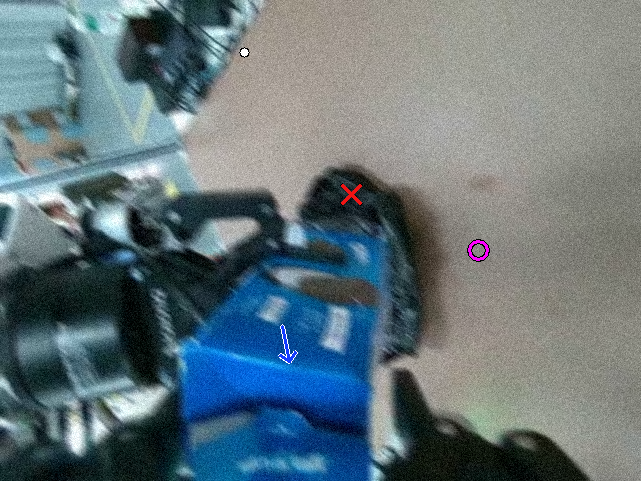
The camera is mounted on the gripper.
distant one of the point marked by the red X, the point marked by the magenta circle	The point marked by the red X.
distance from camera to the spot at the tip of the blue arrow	3.7 inches.
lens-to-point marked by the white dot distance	34.3 inches.
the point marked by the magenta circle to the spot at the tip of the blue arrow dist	21.8 inches.
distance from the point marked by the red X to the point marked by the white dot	17.5 inches.
